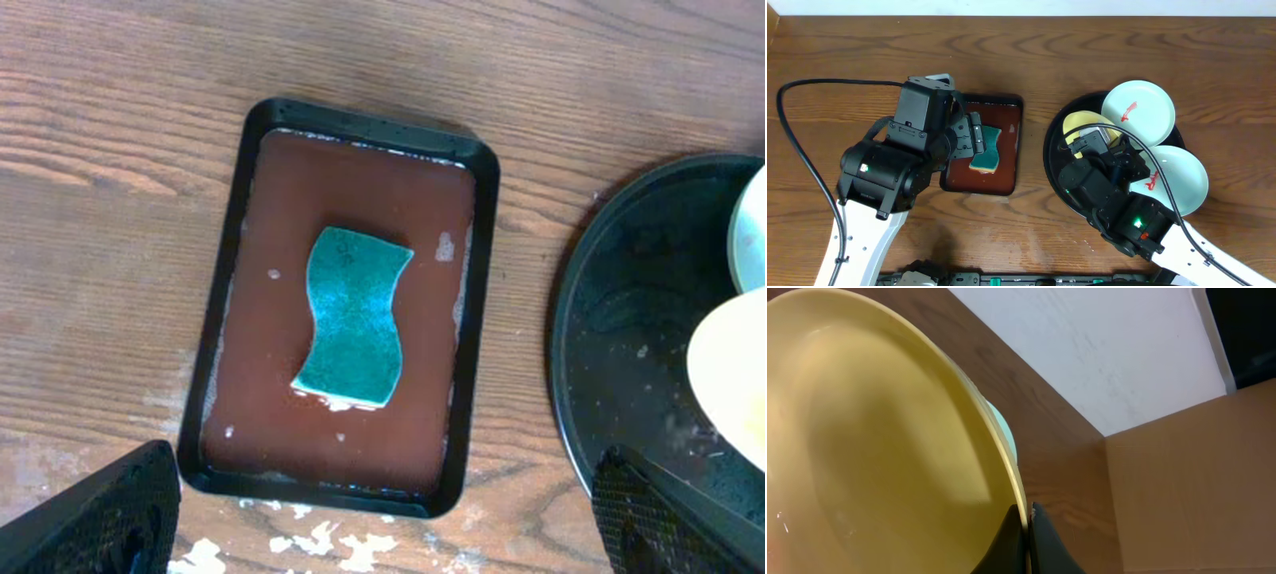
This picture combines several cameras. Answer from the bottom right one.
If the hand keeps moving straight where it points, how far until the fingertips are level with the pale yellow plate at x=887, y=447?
0.03 m

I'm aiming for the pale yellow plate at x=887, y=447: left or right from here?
left

